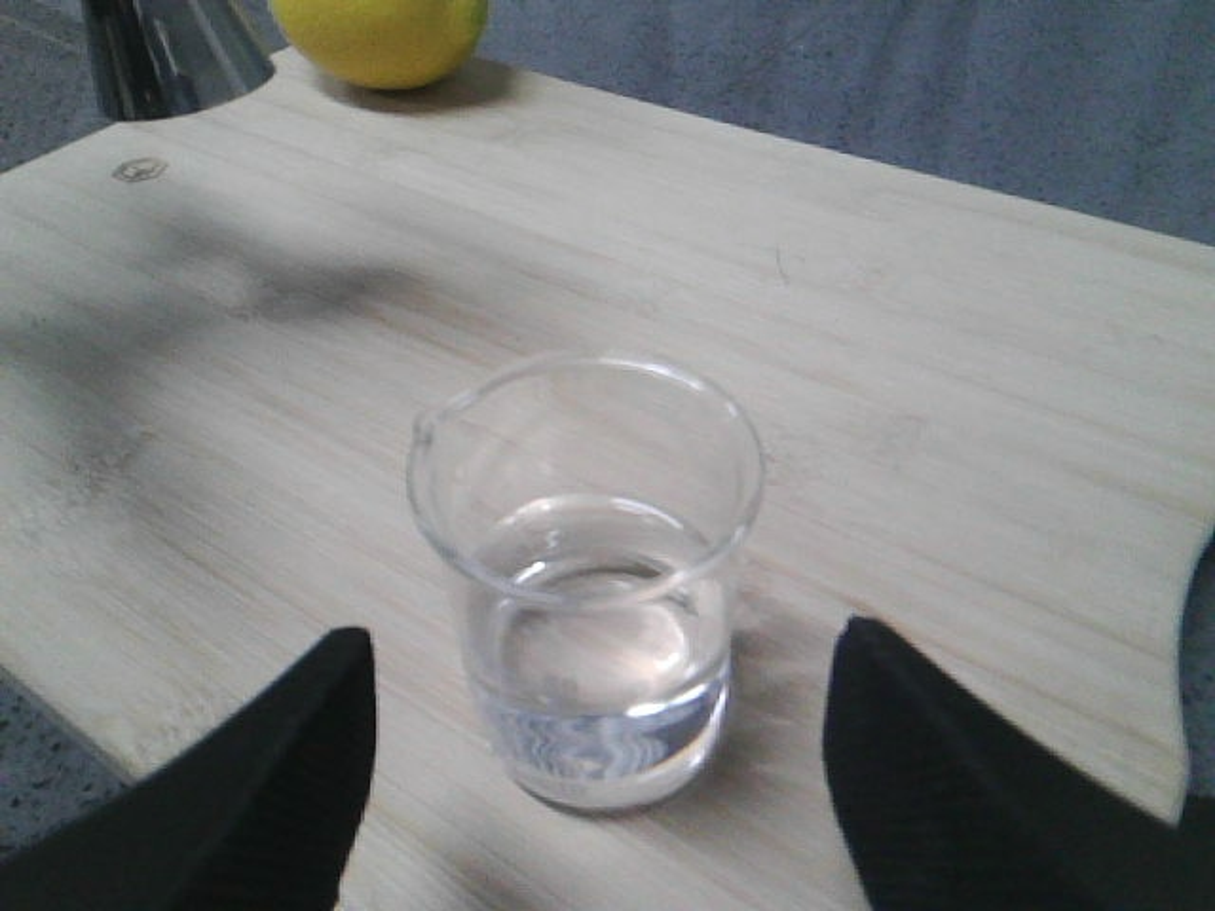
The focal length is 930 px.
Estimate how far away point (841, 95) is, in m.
0.444
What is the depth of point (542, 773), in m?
0.150
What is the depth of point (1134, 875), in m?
0.066
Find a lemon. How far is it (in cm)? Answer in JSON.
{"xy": [369, 42], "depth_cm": 32.7}
